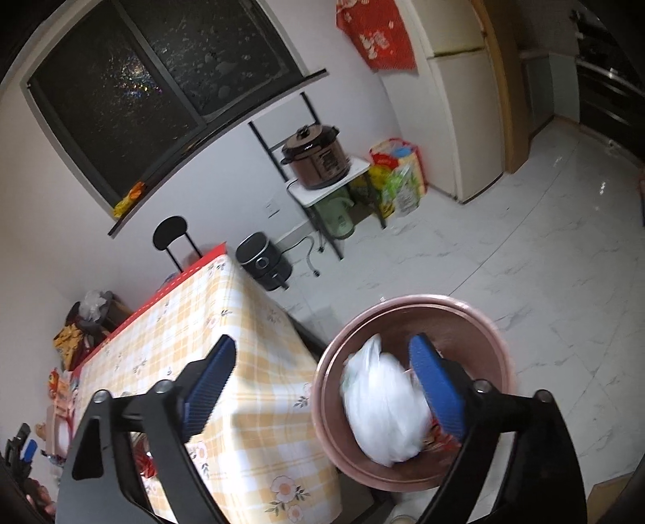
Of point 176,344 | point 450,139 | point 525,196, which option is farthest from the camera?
point 525,196

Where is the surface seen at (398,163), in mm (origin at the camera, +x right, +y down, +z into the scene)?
(449, -605, 1301)

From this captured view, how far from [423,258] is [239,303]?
1.014m

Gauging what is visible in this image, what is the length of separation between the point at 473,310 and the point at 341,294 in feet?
3.331

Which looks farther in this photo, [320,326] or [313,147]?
[320,326]

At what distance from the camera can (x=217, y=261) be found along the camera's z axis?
55.7cm

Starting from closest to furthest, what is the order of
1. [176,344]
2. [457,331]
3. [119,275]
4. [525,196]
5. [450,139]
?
[457,331] → [176,344] → [450,139] → [525,196] → [119,275]

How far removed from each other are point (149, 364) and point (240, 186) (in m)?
1.129

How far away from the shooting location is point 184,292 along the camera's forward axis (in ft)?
1.823

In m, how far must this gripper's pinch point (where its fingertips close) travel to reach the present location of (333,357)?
0.218

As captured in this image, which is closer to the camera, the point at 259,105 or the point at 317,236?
the point at 259,105

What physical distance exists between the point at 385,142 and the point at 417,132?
0.332 m

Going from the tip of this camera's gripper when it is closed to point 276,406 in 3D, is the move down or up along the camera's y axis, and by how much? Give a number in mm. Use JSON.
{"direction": "down", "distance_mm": 143}

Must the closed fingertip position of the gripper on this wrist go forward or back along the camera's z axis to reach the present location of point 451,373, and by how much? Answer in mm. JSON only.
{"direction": "back", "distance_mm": 49}

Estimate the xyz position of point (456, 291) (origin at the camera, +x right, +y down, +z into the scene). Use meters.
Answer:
(0.611, 0.104, 0.996)

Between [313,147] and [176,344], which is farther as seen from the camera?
[313,147]

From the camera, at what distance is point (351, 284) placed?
4.243ft

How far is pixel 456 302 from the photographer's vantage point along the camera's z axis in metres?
0.292

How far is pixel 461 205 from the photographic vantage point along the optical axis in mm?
1273

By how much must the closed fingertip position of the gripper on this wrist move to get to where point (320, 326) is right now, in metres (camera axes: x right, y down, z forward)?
(-0.005, 0.254, 1.084)

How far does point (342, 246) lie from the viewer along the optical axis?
1495mm

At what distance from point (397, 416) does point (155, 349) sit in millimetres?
538

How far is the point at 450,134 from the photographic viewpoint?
0.967 meters

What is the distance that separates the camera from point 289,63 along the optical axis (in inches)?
43.49

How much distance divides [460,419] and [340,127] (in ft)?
5.191

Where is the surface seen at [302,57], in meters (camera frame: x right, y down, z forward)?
(-0.105, -1.168, 1.007)

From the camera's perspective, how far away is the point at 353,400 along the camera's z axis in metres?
0.279
